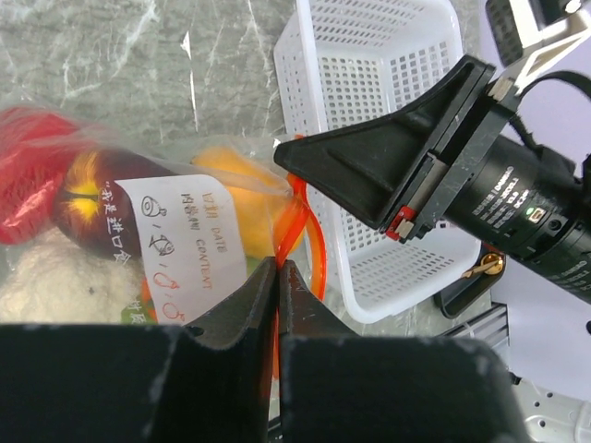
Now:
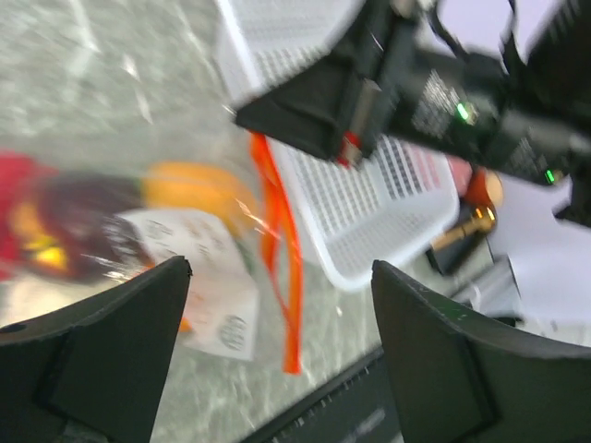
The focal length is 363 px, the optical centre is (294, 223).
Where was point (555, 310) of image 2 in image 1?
[541, 368]
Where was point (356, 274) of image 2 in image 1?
[370, 302]
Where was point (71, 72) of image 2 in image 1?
[125, 36]
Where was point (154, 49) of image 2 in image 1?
[213, 28]
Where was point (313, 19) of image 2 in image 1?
[378, 32]
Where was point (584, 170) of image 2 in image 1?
moved
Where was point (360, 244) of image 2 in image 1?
[375, 271]
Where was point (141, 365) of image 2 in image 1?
on the gripper
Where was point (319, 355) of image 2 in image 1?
hidden
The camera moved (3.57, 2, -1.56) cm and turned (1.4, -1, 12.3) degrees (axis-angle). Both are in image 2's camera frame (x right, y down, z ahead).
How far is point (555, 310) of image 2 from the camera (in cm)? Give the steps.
In image 1: (541, 368)
Lens distortion: small
Corrected for the turn = (541, 368) rotated by (-1.4, 1, -12.3) degrees = (579, 322)
Parallax in x = 579 − 555 = 24 px
Pixels from centre = 579 − 294 = 285 px
Depth = (focal length × move right − pixels from centre × move ahead) ÷ parallax = (363 × 3.57 − 285 × (-1.56)) ÷ 24 = (1295.91 − (-444.6)) ÷ 24 = 1740.51 ÷ 24 = 72.5 cm
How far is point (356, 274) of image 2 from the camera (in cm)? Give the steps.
In image 1: (370, 302)
Lens distortion: small
Corrected for the turn = (370, 302) rotated by (-1.4, 1, -12.3) degrees = (393, 293)
Parallax in x = 393 − 356 = 37 px
Pixels from centre = 393 − 294 = 99 px
Depth = (focal length × move right − pixels from centre × move ahead) ÷ parallax = (363 × 3.57 − 99 × (-1.56)) ÷ 37 = (1295.91 − (-154.44)) ÷ 37 = 1450.35 ÷ 37 = 39.2 cm
